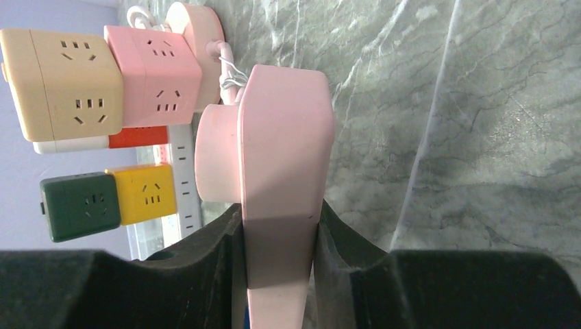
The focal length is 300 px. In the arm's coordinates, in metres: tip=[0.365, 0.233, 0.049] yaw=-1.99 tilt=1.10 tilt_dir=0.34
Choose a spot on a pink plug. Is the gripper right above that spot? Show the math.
Pink plug: at (265, 138)
Spot straight below the gripper: (340, 188)
Error right in the image ≈ 0.047 m, after correcting for the viewing angle (in raw pixels, the point is left of the landing spot)
Error up in the image ≈ 0.036 m
Image right, in the arm's axes = (cos(yaw), sin(yaw)) = (cos(-1.99), sin(-1.99)) = (-0.407, -0.913)
Image up, in the arm's axes = (-sin(yaw), cos(yaw)) = (0.913, -0.407)
Move = error right * image right + error up * image up = 0.047 * (-0.407, -0.913) + 0.036 * (0.913, -0.407) = (0.014, -0.058) m
Goal = tip + move = (0.365, 0.233) + (0.014, -0.058) = (0.379, 0.175) m
Length of the move = sqrt(0.014^2 + (-0.058)^2) = 0.060 m
Lined up (within 0.02 m)? 0.060 >= 0.02, so no
